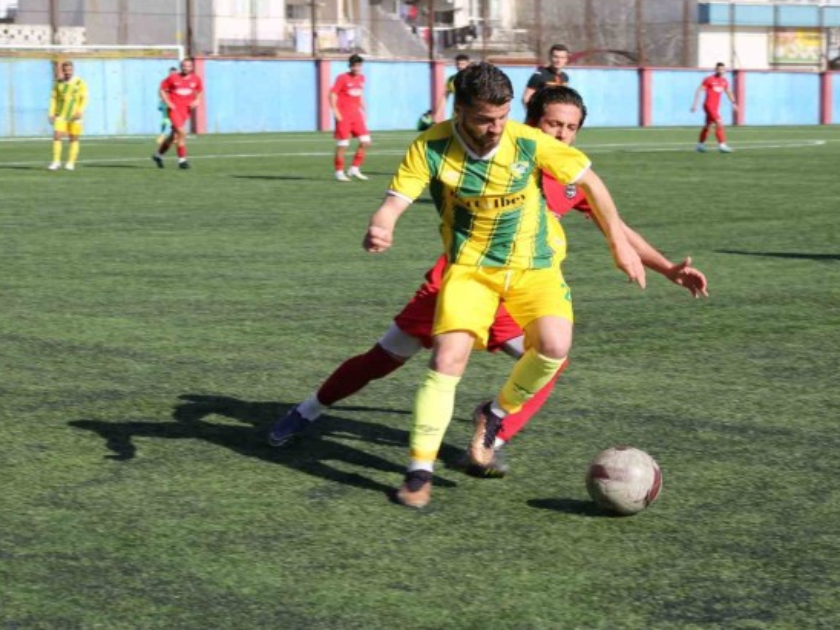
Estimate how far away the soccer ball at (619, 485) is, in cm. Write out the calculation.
Edge pixels: (585, 481), (663, 481)
Actual size ~ 26.5 cm
Size in pixels = 663 - 585 = 78 px
Focal length ~ 1610 px
Depth = focal length * actual size / size in pixels = 1610 * 26.5 / 78 = 547.0 cm
